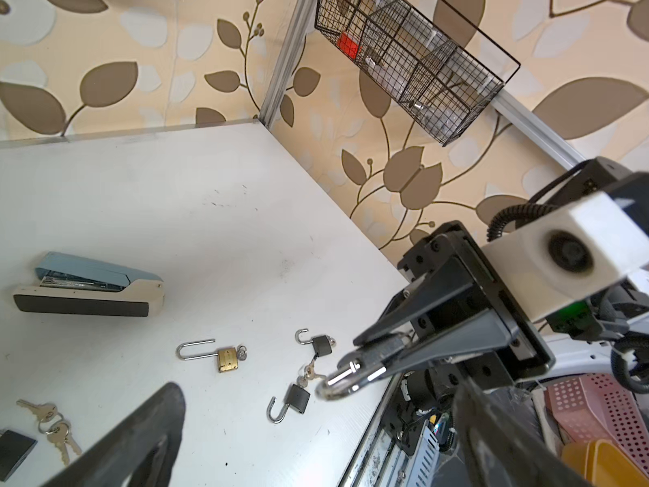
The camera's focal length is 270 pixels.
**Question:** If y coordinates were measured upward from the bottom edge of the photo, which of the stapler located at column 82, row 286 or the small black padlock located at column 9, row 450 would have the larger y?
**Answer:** the stapler

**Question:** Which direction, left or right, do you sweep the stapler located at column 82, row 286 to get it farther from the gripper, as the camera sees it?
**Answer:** left

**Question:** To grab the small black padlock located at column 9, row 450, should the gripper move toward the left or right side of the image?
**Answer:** left

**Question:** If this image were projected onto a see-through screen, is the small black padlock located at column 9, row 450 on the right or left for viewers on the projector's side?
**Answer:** left

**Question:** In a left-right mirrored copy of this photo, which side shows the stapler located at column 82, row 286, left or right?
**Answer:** right

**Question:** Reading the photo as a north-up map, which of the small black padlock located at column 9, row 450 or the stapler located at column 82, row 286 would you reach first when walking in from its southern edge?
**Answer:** the small black padlock

